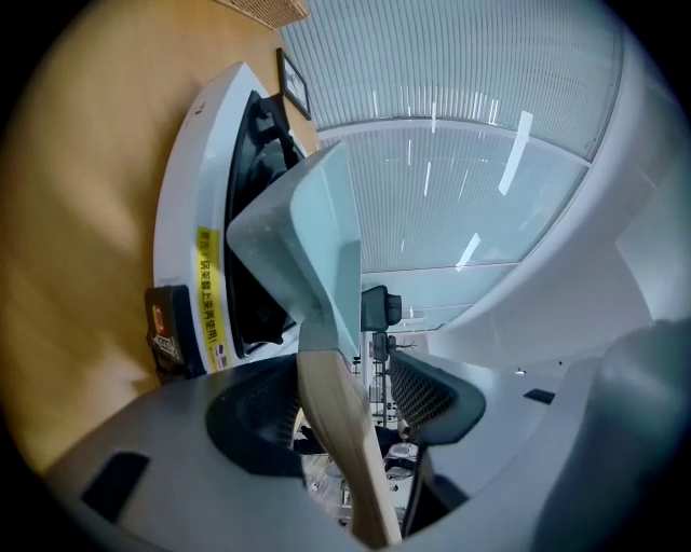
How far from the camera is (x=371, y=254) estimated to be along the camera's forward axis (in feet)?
3.802

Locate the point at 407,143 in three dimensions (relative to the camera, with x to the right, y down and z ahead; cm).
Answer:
(23.9, -52.4, 52.2)

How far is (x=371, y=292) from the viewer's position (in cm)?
150.5

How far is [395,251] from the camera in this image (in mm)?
1111

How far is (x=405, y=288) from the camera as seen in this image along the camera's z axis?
1.607 m

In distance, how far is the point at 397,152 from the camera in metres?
0.559

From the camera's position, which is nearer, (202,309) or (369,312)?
(202,309)

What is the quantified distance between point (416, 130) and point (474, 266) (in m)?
1.231

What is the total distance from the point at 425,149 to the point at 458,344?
3.796 meters

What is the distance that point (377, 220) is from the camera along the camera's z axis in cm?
88.3

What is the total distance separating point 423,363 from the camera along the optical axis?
6.7 cm

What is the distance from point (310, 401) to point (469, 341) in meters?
3.825

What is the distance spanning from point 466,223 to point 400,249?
463 millimetres

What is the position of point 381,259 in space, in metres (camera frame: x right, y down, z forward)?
(0.255, -0.120, 1.197)

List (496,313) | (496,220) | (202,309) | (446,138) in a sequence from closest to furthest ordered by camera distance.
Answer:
1. (202,309)
2. (446,138)
3. (496,220)
4. (496,313)

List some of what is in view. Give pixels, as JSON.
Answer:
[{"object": "handle", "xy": [340, 432]}]

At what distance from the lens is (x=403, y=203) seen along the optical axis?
0.774m

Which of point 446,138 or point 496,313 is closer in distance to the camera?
point 446,138
